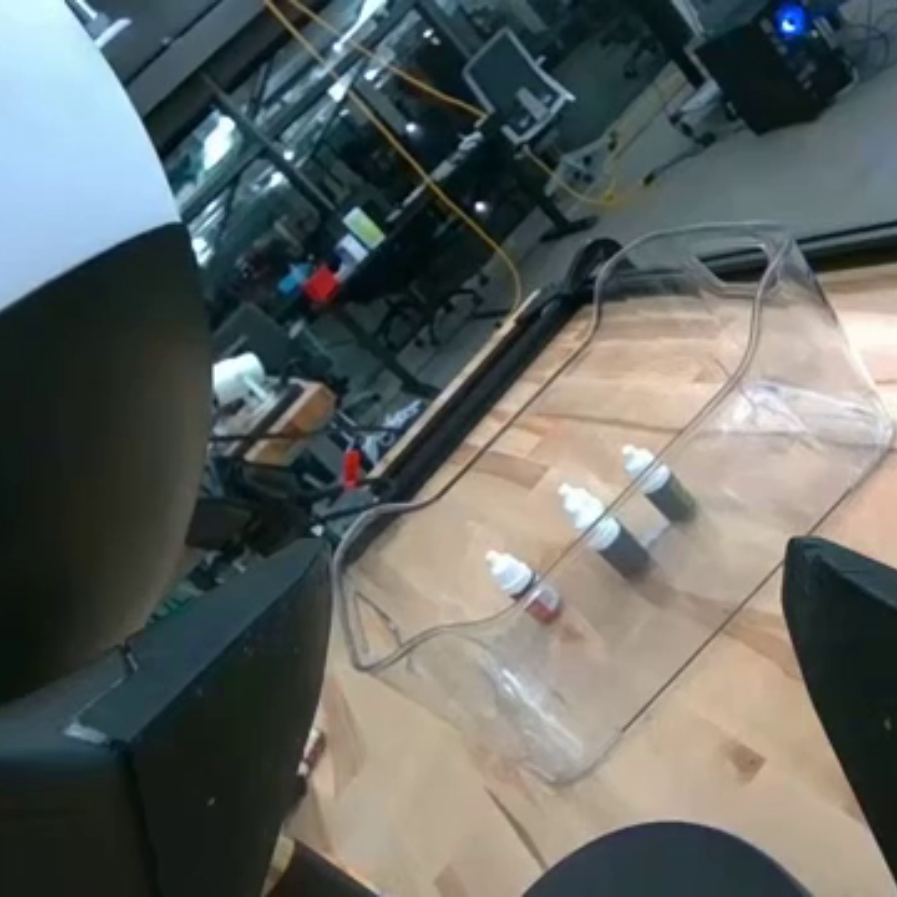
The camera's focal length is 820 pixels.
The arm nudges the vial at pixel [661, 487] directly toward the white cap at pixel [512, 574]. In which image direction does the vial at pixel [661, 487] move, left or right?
left

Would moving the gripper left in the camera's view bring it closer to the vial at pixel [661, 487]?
no

